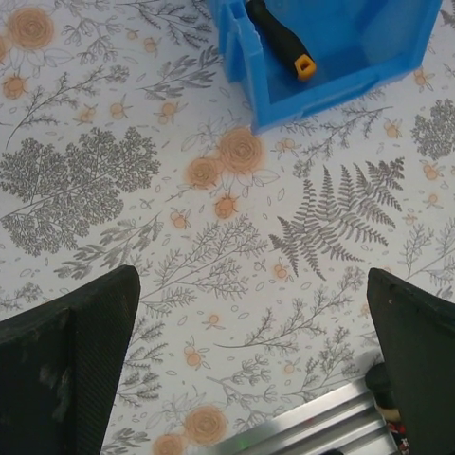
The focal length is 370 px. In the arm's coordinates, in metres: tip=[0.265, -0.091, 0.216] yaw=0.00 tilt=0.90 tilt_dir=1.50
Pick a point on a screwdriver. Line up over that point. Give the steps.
Screwdriver: pixel (286, 46)
Going straight down, the gripper lands at: (232, 254)
Error right in the picture ≈ 0.047 m
Error up in the picture ≈ 0.190 m
Picture right, in the arm's axes = (cos(yaw), sin(yaw)) = (cos(0.00), sin(0.00)) = (1.000, 0.000)
Picture up, in the arm's axes = (-sin(yaw), cos(yaw)) = (0.000, 1.000)
Move = error right × picture right + error up × picture up = 0.047 × (1.000, 0.000) + 0.190 × (0.000, 1.000) = (0.047, 0.190) m
Target = tip + move = (0.265, -0.091) + (0.047, 0.190) = (0.312, 0.099) m
Distance to move = √(0.047² + 0.190²) = 0.196 m
Lined up before moving (within 0.02 m)? 0.196 ≥ 0.02, so no
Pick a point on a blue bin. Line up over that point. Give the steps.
Blue bin: pixel (364, 45)
Going straight down, the gripper lands at: (232, 254)
Error right in the picture ≈ 0.128 m
Error up in the picture ≈ 0.206 m
Picture right, in the arm's axes = (cos(yaw), sin(yaw)) = (cos(0.00), sin(0.00)) = (1.000, 0.000)
Picture up, in the arm's axes = (-sin(yaw), cos(yaw)) = (0.000, 1.000)
Move = error right × picture right + error up × picture up = 0.128 × (1.000, 0.000) + 0.206 × (0.000, 1.000) = (0.128, 0.206) m
Target = tip + move = (0.265, -0.091) + (0.128, 0.206) = (0.393, 0.115) m
Distance to move = √(0.128² + 0.206²) = 0.243 m
Lined up before moving (within 0.02 m)? 0.243 ≥ 0.02, so no
